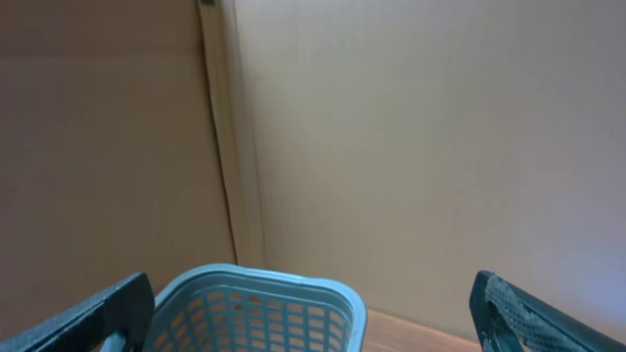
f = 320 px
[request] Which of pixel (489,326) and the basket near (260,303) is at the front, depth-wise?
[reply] pixel (489,326)
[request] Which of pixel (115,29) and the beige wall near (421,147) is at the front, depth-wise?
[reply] pixel (115,29)
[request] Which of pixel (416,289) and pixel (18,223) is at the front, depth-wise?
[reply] pixel (18,223)
